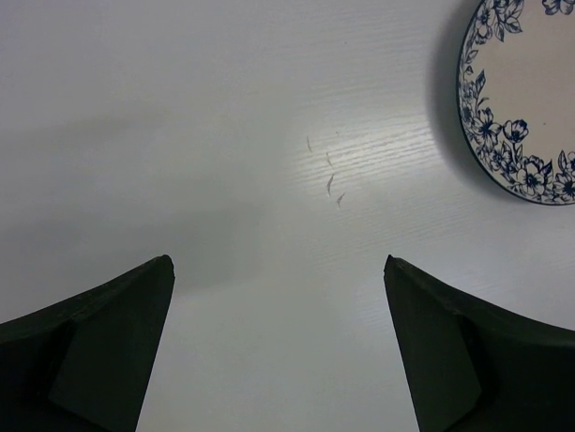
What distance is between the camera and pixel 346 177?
32.2 centimetres

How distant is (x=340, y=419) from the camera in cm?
35.7

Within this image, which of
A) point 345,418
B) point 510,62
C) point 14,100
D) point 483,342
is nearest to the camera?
point 483,342

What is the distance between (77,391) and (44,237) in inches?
10.29

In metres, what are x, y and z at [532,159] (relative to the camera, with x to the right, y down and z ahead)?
(0.228, -0.053, 0.336)

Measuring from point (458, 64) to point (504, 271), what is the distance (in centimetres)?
20.2

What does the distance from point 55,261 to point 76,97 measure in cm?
13.3

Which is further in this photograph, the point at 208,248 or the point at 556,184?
the point at 556,184

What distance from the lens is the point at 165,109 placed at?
0.296 metres

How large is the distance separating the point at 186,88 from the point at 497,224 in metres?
0.308

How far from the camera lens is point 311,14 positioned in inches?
11.75

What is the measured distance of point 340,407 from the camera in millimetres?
355

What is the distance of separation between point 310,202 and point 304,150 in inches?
1.76

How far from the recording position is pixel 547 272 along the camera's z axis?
0.361 metres

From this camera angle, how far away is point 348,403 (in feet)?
1.165

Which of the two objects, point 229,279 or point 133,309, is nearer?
point 133,309

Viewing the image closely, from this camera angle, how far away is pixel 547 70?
1.068ft

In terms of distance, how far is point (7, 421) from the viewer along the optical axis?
0.067 meters

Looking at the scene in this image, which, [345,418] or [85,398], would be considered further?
[345,418]

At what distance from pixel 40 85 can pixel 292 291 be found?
0.260m

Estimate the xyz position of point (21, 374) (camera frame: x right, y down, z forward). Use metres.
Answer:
(-0.049, 0.029, 0.068)

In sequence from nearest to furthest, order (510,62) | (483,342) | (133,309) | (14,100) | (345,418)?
(483,342)
(133,309)
(14,100)
(510,62)
(345,418)

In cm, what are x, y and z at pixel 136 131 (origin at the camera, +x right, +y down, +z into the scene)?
(-12.1, -6.8, 29.6)
